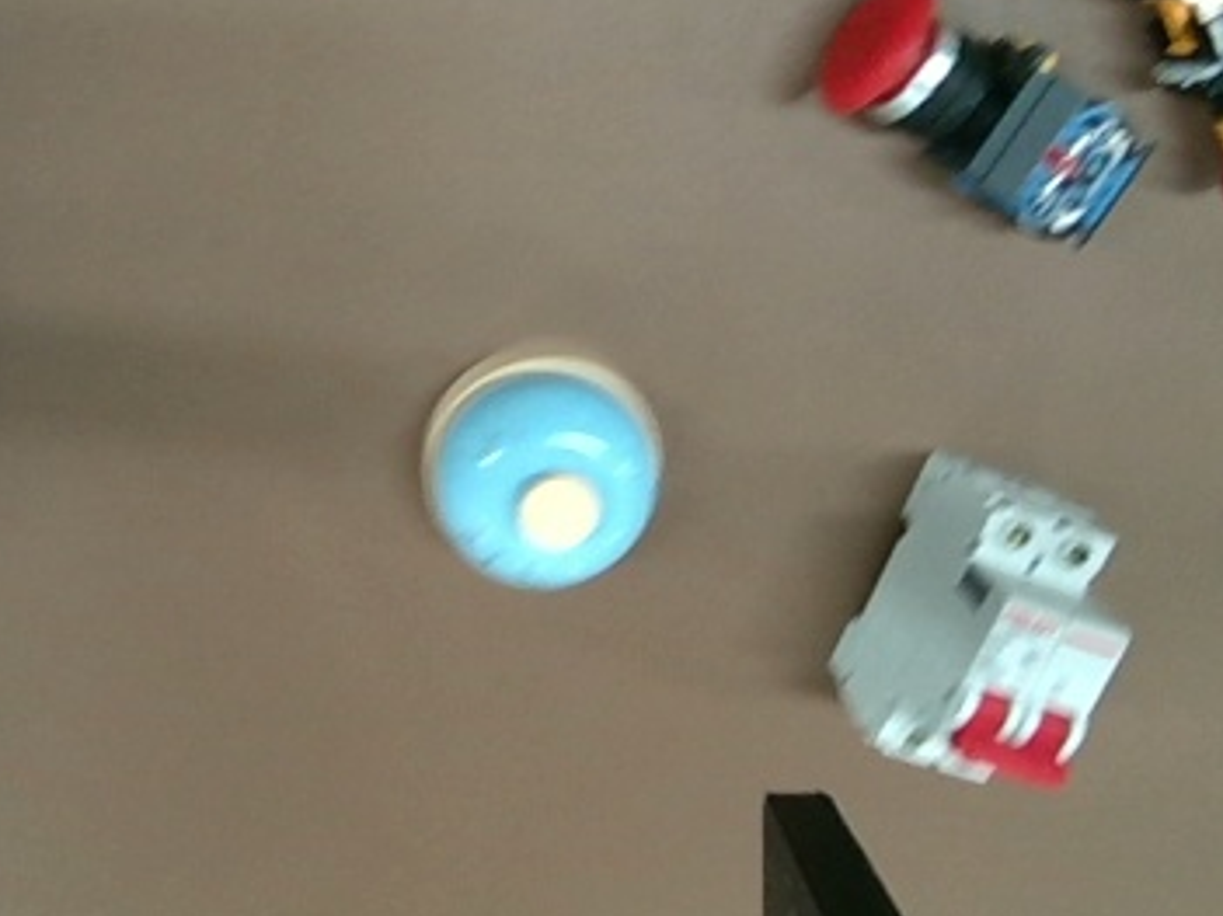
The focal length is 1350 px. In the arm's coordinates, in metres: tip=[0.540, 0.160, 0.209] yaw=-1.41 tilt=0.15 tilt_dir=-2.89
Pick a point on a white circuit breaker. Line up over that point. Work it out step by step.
White circuit breaker: pixel (987, 618)
Where the gripper would land: (394, 343)
Gap right in the image ~ 0.147 m
Gap up in the image ~ -0.059 m
Image right, in the arm's axes = (cos(yaw), sin(yaw)) = (cos(-1.41), sin(-1.41)) = (0.160, -0.987)
Image up, in the arm's axes = (-sin(yaw), cos(yaw)) = (0.987, 0.160)
Move = gap right * image right + gap up * image up = 0.147 * (0.160, -0.987) + (-0.059) * (0.987, 0.160) = (-0.035, -0.155) m
New position = tip + move = (0.540, 0.160) + (-0.035, -0.155) = (0.505, 0.005) m
Distance to move = sqrt((-0.035)**2 + (-0.155)**2) = 0.159 m
Lined up to begin with (within 0.02 m)? 0.159 >= 0.02, so no
